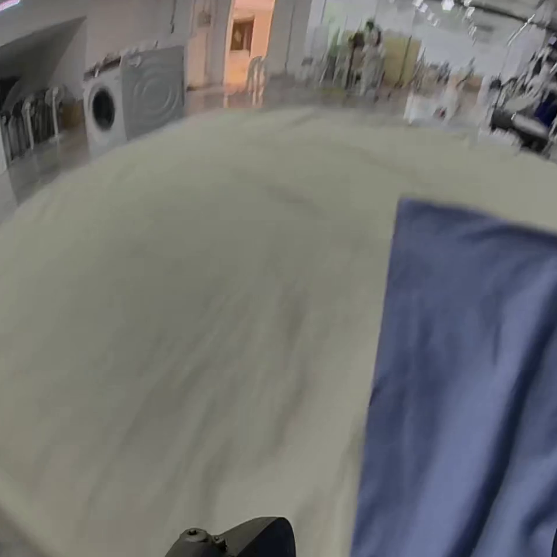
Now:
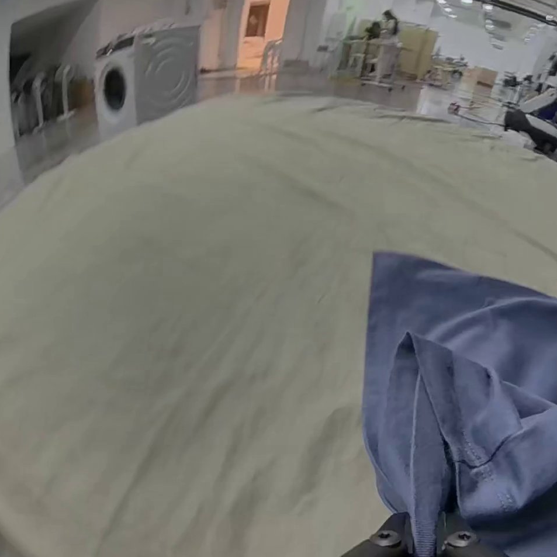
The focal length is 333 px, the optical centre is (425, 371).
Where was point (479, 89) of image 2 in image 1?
[465, 93]
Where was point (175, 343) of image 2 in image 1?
[162, 333]
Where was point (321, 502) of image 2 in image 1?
[291, 469]
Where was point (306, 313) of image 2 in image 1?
[284, 300]
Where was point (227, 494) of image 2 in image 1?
[203, 464]
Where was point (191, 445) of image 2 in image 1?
[172, 421]
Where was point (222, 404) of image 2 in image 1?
[202, 383]
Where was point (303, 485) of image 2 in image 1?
[274, 454]
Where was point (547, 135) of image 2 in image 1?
[534, 134]
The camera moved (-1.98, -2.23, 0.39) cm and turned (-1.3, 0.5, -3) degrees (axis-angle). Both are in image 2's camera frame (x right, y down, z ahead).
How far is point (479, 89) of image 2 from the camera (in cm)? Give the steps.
In image 1: (465, 93)
Lens distortion: too large to triangulate
Depth by eye ≈ 480.9 cm
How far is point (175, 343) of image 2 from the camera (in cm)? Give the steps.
In image 1: (162, 333)
Lens distortion: too large to triangulate
Depth by eye ≈ 18.0 cm
